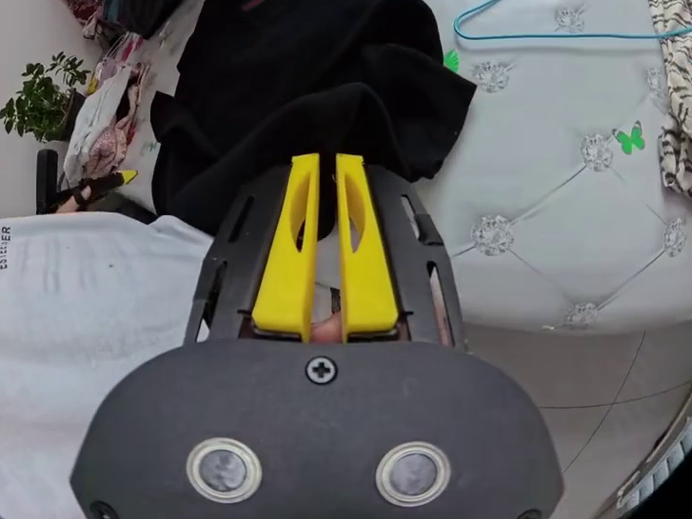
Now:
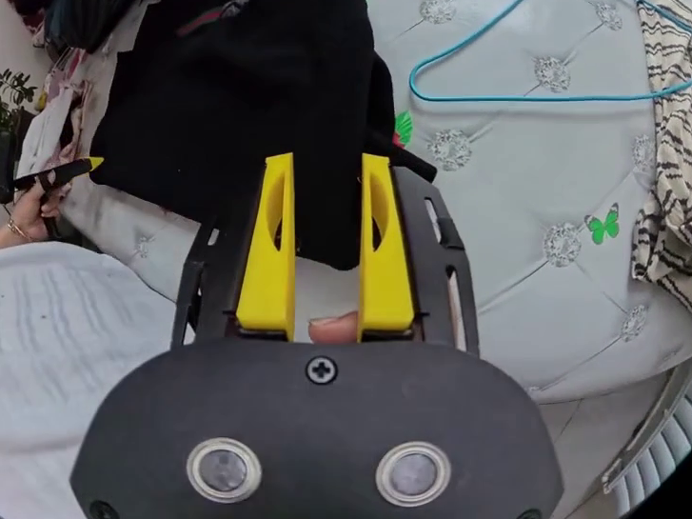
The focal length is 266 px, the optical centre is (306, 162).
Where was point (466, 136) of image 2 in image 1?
[504, 66]
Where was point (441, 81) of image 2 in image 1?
[480, 26]
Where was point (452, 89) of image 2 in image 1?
[489, 33]
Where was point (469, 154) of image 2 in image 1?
[507, 80]
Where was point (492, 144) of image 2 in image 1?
[526, 71]
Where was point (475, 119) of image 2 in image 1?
[510, 54]
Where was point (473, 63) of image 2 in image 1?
[504, 13]
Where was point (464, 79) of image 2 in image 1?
[498, 25]
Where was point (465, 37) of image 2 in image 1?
out of view
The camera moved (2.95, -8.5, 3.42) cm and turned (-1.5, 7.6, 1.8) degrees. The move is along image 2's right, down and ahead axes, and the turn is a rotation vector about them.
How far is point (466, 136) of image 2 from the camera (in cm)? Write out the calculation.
Match in image 1: (504, 66)
Lens distortion: too large to triangulate
Depth by eye ≈ 20.0 cm
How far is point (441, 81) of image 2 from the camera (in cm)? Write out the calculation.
Match in image 1: (480, 26)
Lens distortion: too large to triangulate
Depth by eye ≈ 21.7 cm
